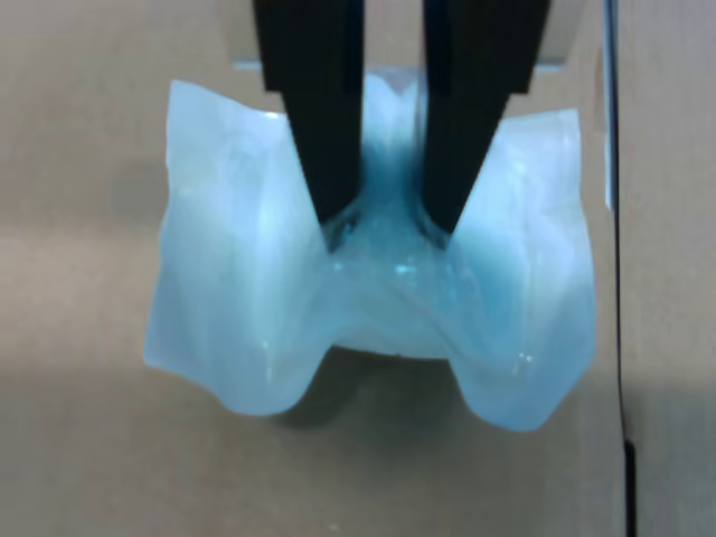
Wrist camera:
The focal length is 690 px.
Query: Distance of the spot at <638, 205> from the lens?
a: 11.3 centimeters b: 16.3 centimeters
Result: b
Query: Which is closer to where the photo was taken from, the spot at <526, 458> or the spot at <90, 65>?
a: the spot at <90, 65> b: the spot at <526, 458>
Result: b
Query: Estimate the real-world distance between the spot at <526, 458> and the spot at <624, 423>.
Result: 2.2 centimeters
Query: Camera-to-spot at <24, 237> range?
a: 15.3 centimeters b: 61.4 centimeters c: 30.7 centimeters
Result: a
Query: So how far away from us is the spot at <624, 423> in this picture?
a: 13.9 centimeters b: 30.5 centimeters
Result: a
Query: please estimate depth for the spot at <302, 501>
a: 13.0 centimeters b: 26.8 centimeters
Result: a
